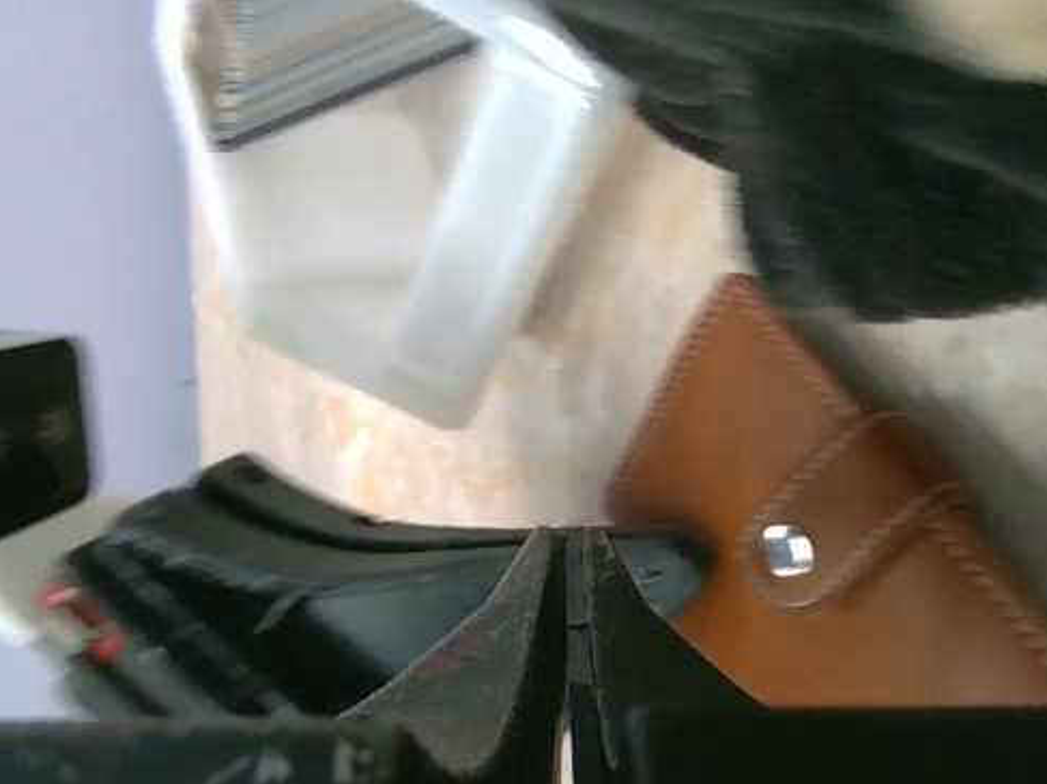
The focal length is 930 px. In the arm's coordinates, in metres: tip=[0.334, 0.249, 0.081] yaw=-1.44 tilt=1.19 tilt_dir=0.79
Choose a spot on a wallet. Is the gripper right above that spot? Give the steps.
Wallet: pixel (861, 608)
Spot straight below the gripper: (764, 523)
Error right in the image ≈ 0.016 m
Error up in the image ≈ -0.014 m
Image right, in the arm's axes = (cos(yaw), sin(yaw)) = (cos(-1.44), sin(-1.44)) = (0.130, -0.991)
Image up, in the arm's axes = (-sin(yaw), cos(yaw)) = (0.991, 0.130)
Move = error right · image right + error up · image up = 0.016 · (0.130, -0.991) + (-0.014) · (0.991, 0.130) = (-0.012, -0.018) m
Target = tip + move = (0.334, 0.249) + (-0.012, -0.018) = (0.322, 0.231) m
Length of the move = √((-0.012)² + (-0.018)²) = 0.022 m
Lined up (within 0.02 m)? 0.022 ≥ 0.02, so no
